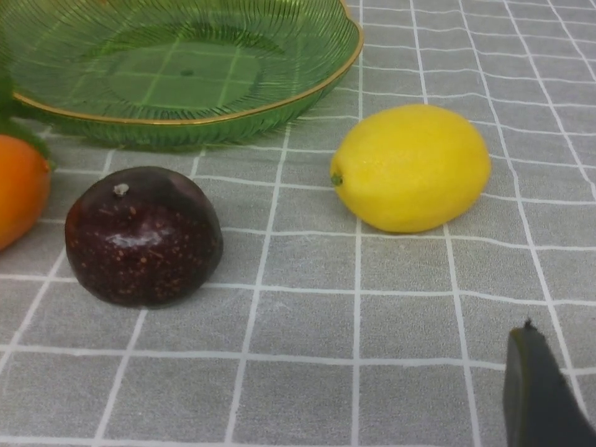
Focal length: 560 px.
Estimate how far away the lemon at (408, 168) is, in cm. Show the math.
Physical span ≈ 8.1 cm
Edges: (343, 202), (480, 133)
Span in pixels = √((480 - 343)² + (202 - 133)²) = 153 px
Distance = focal length · physical span / span in pixels = 560 · 8.1 / 153 = 29.6 cm
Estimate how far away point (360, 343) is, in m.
0.258
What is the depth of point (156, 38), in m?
0.454
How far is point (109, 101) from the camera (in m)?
0.381
